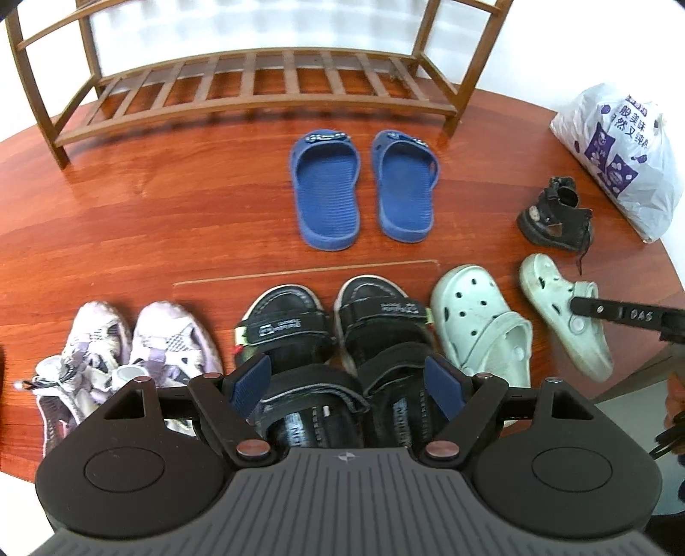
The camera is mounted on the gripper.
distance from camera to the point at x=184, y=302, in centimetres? About 29.3 centimetres
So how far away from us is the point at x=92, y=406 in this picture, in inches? About 7.0 inches
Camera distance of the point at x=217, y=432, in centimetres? About 6.5 centimetres
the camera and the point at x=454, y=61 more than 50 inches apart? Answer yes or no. No
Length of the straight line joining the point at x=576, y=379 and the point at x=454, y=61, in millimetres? About 677 millimetres
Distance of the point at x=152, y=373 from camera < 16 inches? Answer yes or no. Yes
